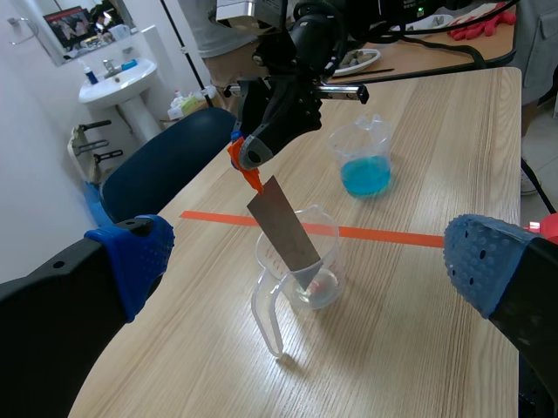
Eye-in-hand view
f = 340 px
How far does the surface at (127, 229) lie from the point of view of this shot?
roughly 3.6 inches
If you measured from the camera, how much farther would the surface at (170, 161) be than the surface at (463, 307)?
roughly 18.7 inches
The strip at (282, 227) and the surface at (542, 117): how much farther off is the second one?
roughly 56.7 inches
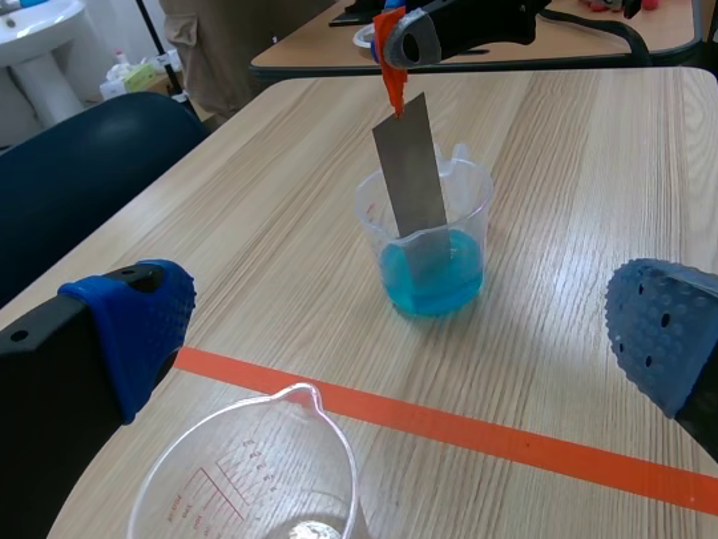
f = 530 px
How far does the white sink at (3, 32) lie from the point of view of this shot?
roughly 76.7 inches
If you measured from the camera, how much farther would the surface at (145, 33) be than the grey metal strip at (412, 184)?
roughly 70.3 inches
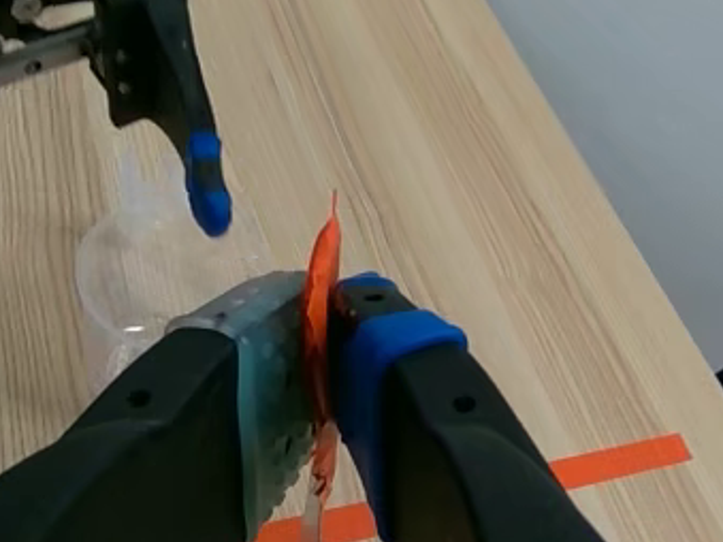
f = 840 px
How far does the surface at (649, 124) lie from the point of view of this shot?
roughly 39.3 inches
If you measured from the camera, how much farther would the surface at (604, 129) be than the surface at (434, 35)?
roughly 10.8 inches
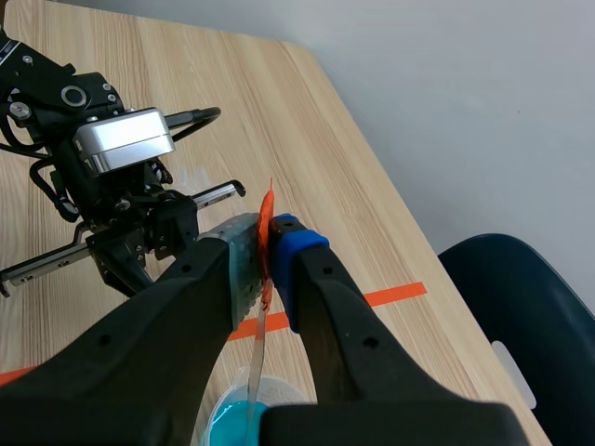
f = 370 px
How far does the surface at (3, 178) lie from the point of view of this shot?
roughly 16.6 inches
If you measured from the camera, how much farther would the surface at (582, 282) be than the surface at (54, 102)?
roughly 39.4 inches
